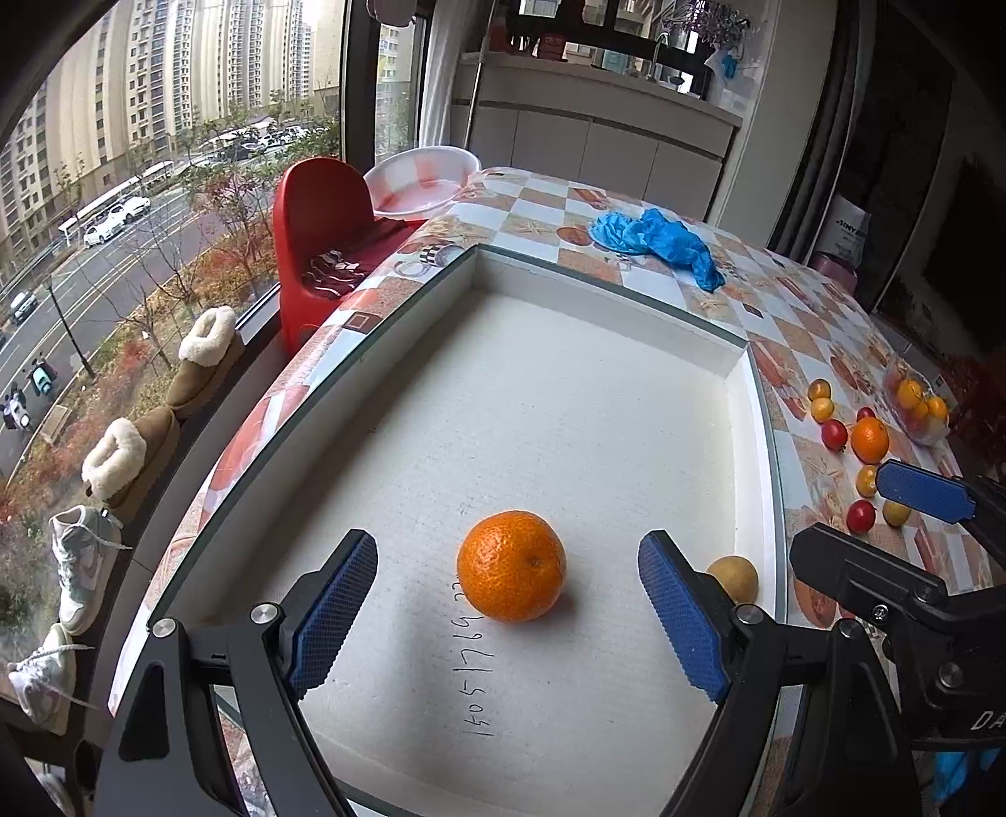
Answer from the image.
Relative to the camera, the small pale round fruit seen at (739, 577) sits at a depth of 13.3cm.
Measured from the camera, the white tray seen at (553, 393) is 21.5cm away.
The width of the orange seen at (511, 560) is 3.5cm.
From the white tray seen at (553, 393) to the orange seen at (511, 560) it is 12.1cm.
